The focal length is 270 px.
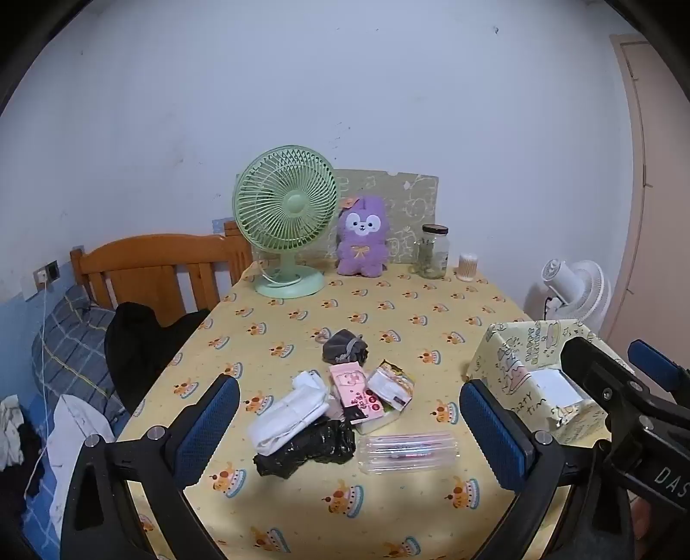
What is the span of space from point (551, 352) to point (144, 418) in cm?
58.7

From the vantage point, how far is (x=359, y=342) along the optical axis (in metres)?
0.368

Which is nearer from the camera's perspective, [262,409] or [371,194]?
[262,409]

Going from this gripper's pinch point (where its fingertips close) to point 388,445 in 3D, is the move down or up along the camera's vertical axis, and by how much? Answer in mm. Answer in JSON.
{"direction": "down", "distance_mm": 110}

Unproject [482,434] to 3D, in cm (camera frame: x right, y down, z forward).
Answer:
(4.9, 4.9, 8.0)

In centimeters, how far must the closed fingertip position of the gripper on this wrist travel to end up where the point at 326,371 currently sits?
24.7

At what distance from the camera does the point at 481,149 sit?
640 millimetres

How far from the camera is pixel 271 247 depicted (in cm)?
50.1

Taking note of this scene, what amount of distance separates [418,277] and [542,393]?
1.777ft

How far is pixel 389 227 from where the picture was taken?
2.479ft

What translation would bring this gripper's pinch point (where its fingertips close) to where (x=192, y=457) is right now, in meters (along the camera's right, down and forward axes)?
(-0.048, 0.014, -0.068)

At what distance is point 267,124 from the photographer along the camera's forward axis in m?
0.609

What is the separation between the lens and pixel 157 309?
82.2 centimetres

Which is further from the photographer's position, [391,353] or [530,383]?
[391,353]

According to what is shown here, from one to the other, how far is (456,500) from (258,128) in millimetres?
884

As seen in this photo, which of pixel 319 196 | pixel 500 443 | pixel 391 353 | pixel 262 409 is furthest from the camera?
pixel 319 196

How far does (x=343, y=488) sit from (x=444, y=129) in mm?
846

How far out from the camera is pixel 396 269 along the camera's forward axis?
757 mm

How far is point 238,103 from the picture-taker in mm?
569

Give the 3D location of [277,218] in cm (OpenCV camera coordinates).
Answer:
(-12.9, -15.0, 45.5)

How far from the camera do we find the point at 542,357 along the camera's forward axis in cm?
31.6

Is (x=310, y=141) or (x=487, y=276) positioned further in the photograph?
(x=487, y=276)

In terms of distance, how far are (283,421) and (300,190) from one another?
1.273ft

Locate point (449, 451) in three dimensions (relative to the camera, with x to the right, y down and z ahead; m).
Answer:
(0.109, 0.162, 0.239)

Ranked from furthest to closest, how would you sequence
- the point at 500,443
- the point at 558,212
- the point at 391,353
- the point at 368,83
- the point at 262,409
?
the point at 558,212, the point at 368,83, the point at 391,353, the point at 262,409, the point at 500,443

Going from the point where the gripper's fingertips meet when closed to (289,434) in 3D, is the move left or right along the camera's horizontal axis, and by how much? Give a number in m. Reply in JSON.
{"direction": "left", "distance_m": 0.053}

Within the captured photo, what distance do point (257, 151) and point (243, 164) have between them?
5.5 cm
